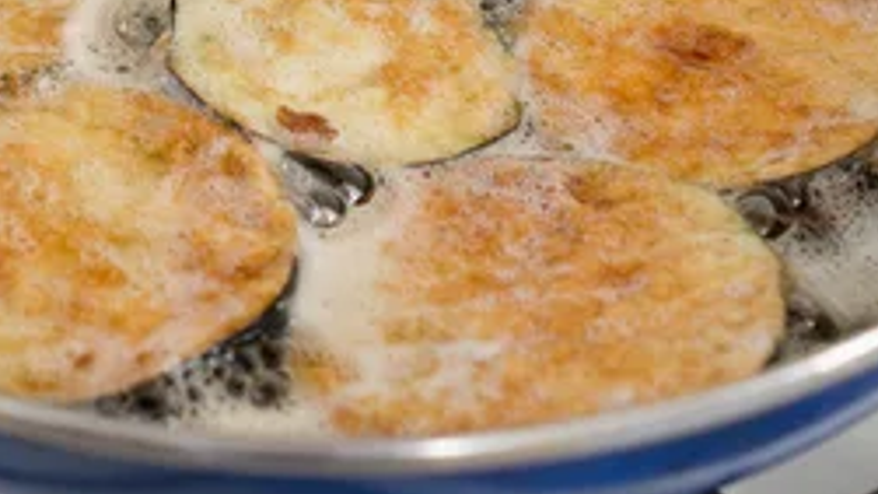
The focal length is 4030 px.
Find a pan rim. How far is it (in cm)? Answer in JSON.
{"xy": [369, 453], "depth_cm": 55.1}
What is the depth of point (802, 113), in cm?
67.0
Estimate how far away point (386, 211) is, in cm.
65.4
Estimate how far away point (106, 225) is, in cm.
64.3
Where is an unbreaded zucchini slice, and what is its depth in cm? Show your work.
Position in the image: (341, 54)
Endpoints: (176, 12), (519, 103)
Size in the image = √((519 - 176)² + (103 - 12)²) = 355 px
Real size ≈ 6.0 cm
Distance from the camera = focal length × real size / size in the image = 4030 × 6.0 / 355 = 68.1 cm
